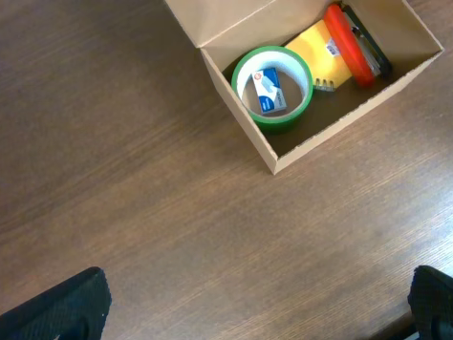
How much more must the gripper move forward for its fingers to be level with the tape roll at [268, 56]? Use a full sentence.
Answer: Projected onto the approach axis, the distance from the fingertips to the tape roll at [268, 56] comes to 31 cm.
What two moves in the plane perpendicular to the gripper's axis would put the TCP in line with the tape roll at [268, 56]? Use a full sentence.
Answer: The sideways and vertical offset from the gripper's axis to the tape roll at [268, 56] is 1 cm to the right and 4 cm up.
